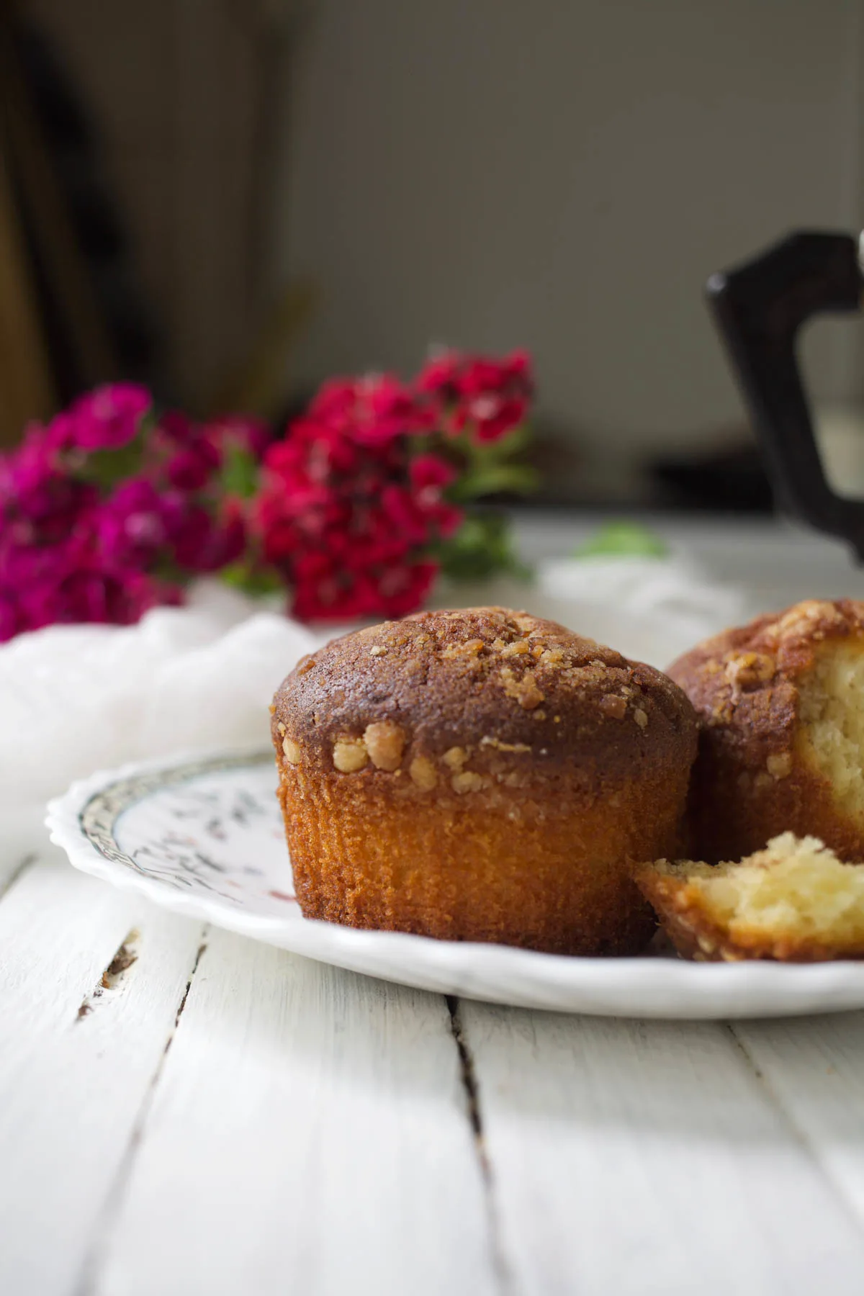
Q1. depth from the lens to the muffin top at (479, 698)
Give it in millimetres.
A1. 326

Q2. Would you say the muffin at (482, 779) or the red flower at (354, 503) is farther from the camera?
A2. red flower

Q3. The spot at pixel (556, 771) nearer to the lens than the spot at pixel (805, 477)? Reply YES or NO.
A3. YES

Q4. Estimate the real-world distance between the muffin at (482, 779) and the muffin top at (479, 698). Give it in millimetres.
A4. 15

